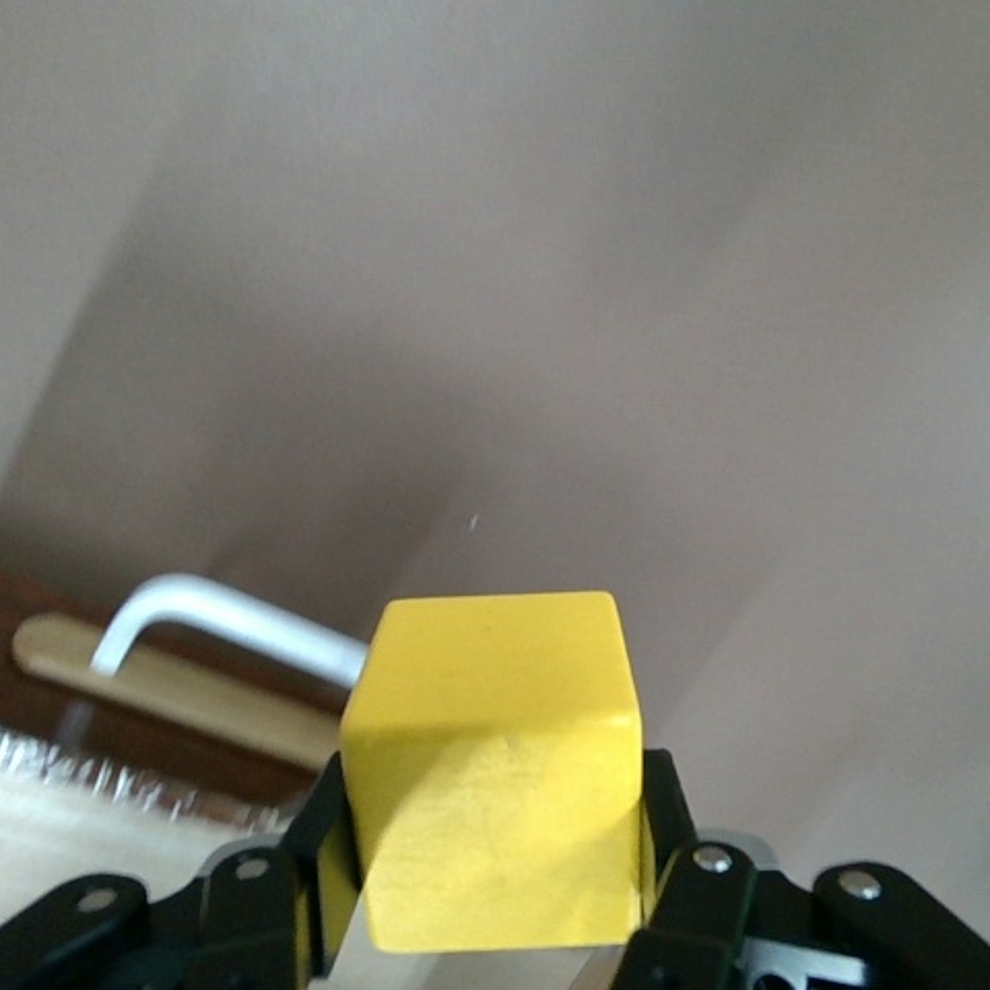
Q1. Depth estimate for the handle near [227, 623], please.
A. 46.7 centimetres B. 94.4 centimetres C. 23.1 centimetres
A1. C. 23.1 centimetres

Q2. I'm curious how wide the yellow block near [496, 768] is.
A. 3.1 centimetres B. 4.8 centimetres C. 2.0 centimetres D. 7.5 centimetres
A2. B. 4.8 centimetres

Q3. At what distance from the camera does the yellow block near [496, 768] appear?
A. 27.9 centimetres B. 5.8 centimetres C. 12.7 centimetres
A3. C. 12.7 centimetres

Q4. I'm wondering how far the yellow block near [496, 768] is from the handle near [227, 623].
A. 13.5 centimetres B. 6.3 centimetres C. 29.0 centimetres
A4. A. 13.5 centimetres

